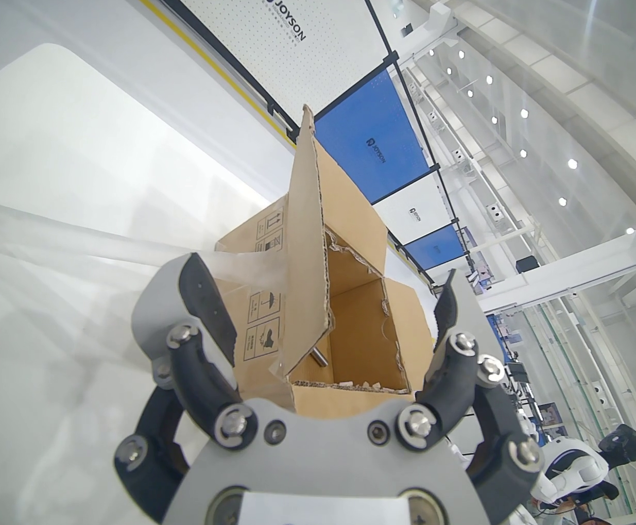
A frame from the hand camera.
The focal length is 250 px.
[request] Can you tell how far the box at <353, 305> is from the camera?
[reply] 55.8 centimetres
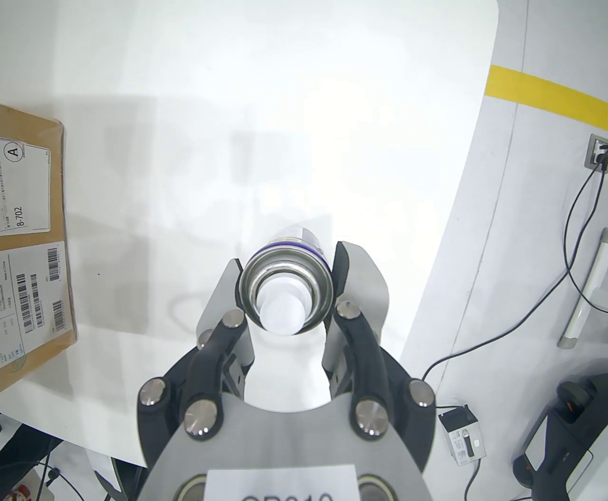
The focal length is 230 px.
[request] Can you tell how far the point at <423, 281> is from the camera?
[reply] 21.1 centimetres
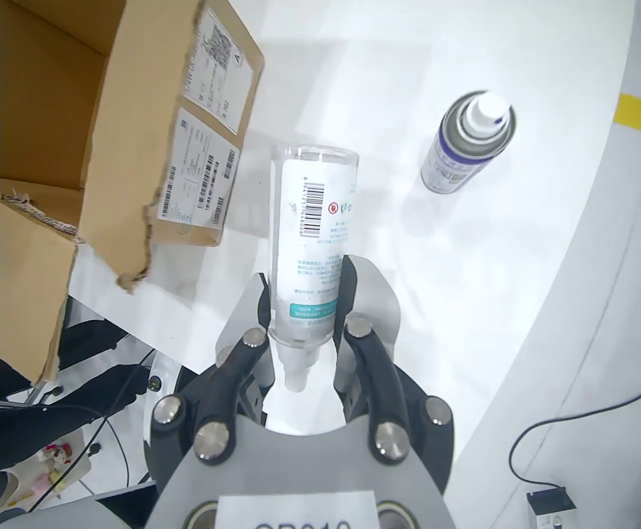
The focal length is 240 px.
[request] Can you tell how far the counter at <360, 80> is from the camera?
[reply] 25.0 centimetres
